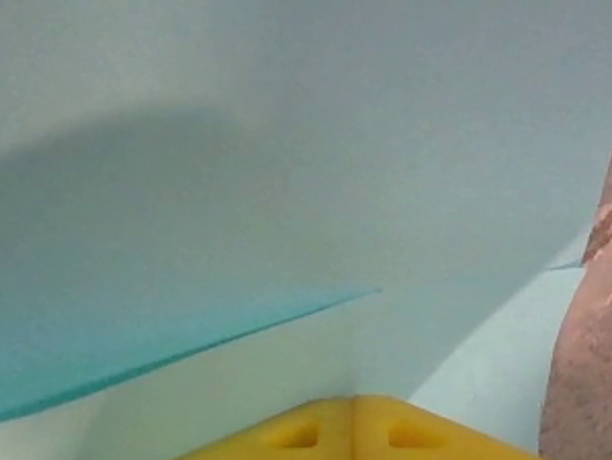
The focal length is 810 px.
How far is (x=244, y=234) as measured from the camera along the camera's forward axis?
0.078 m

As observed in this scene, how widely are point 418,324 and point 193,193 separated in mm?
40

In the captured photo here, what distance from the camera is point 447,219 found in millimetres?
98

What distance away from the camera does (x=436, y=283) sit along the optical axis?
0.330ft

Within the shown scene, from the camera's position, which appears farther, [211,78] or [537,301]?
[537,301]

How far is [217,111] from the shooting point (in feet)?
0.234

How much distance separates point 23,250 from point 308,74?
3.0 centimetres

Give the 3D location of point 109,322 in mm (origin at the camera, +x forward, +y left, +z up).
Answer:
(71, 17, -8)

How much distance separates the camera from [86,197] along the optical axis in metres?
0.066

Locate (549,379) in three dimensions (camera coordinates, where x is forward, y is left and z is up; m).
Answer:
(0.128, -0.038, -0.023)

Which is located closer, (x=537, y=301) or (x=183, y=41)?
(x=183, y=41)

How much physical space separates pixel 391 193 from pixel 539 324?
0.141ft

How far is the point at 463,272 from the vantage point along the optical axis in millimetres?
104

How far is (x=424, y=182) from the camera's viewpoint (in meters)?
0.093

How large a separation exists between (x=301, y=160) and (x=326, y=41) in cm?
1.2

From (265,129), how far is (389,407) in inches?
1.32

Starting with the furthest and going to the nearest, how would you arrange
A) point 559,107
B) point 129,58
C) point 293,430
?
1. point 559,107
2. point 293,430
3. point 129,58

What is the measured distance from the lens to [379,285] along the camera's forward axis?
0.307 feet

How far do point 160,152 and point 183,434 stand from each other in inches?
1.14

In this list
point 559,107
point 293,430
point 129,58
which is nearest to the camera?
point 129,58

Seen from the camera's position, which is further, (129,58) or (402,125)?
(402,125)

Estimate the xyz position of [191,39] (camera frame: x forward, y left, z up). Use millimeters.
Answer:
(67, 10, 16)

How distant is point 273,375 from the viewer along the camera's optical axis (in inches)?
3.41
